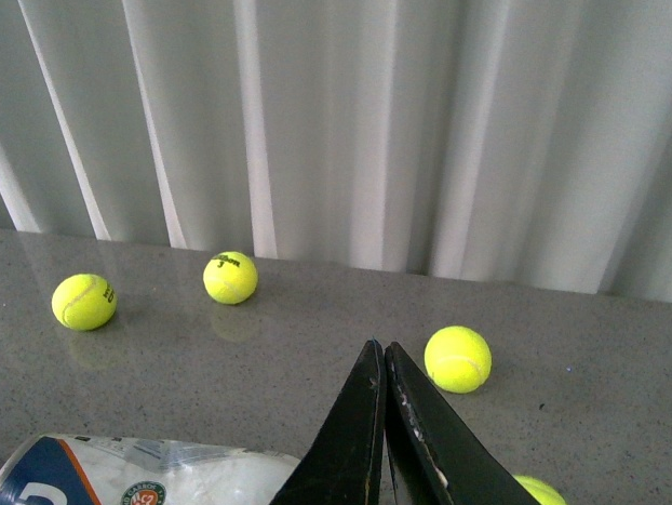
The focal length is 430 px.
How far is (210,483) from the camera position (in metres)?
0.277

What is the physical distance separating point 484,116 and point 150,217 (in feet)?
1.755

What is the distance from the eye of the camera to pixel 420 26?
0.484 metres

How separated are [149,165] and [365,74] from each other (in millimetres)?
358

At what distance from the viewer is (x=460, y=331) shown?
44.1cm

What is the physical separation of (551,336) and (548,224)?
0.527 ft

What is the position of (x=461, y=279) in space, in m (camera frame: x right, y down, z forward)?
(0.189, 0.041, 0.645)

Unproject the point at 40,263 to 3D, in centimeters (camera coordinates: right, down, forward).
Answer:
(-45.5, 1.7, 65.9)

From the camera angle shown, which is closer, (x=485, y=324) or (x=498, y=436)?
(x=498, y=436)

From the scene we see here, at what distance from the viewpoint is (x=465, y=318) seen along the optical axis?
56.4 cm

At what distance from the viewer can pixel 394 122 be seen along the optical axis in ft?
1.759

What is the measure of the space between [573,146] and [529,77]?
0.361 ft

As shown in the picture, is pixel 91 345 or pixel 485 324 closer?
pixel 91 345

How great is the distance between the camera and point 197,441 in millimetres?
395

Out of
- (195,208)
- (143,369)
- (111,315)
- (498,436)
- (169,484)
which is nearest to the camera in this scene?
(169,484)

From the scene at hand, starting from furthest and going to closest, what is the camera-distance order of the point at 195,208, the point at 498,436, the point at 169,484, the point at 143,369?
the point at 195,208, the point at 143,369, the point at 498,436, the point at 169,484

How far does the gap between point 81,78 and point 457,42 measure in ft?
1.611

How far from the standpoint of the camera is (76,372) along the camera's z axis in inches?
18.36

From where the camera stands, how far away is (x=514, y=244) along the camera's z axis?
624 mm

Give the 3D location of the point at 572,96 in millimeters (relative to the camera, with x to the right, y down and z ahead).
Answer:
(281, -185, 508)

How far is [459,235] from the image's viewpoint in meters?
0.606

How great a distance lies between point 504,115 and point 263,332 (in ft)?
1.288

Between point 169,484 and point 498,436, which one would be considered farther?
point 498,436
